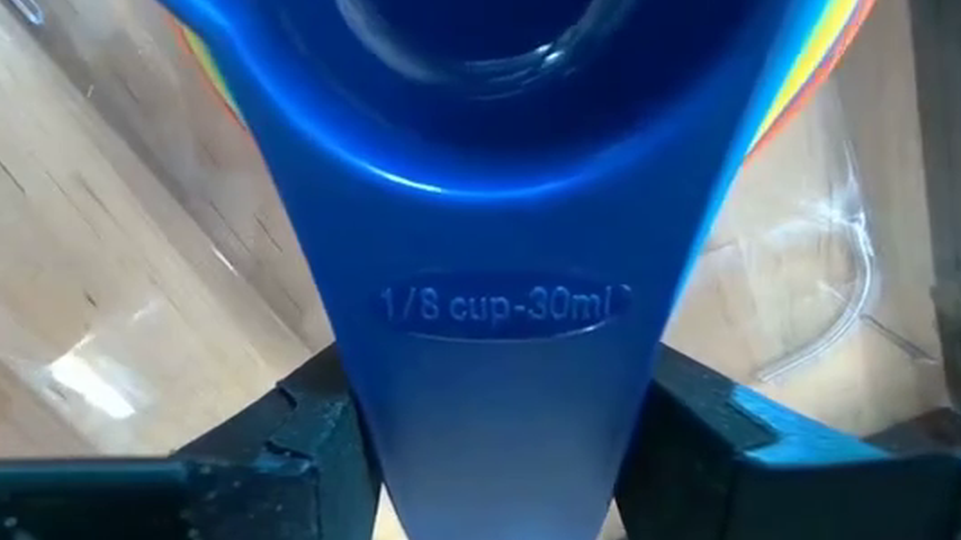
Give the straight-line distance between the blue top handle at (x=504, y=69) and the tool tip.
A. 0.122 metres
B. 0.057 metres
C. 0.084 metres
B
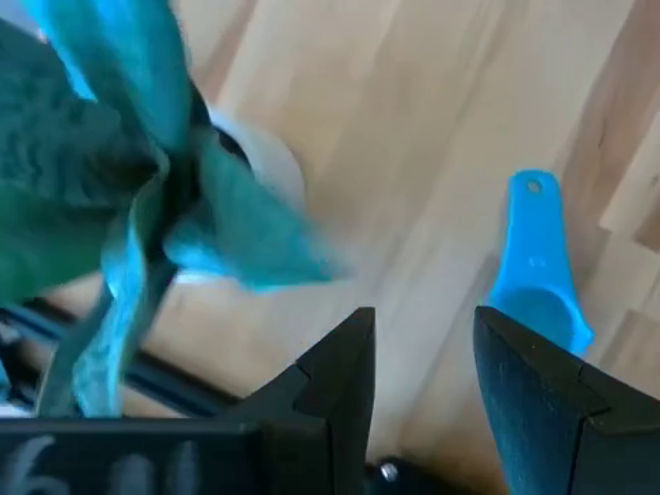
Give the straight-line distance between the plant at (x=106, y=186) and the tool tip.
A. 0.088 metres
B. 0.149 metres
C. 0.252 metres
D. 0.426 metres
B
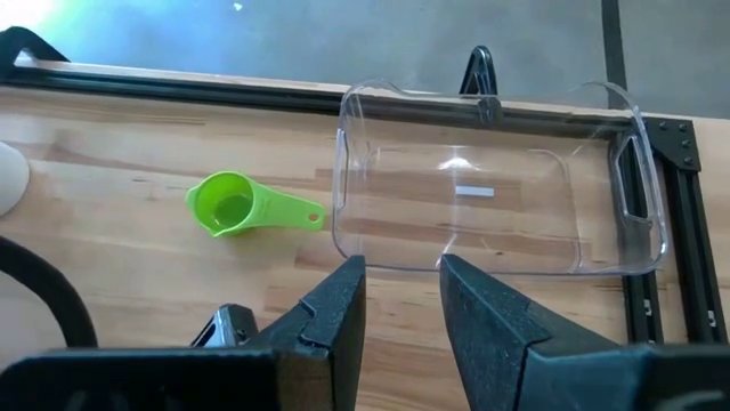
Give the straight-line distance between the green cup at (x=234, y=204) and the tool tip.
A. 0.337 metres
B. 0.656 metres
A
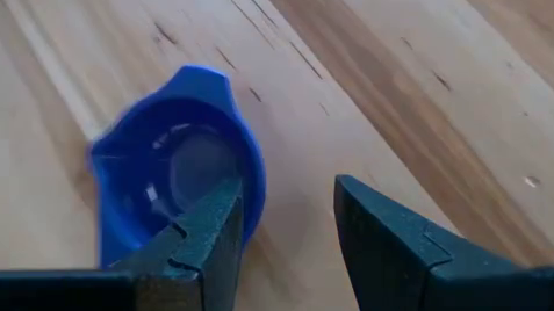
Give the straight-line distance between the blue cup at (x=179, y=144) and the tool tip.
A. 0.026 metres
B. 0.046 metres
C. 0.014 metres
B
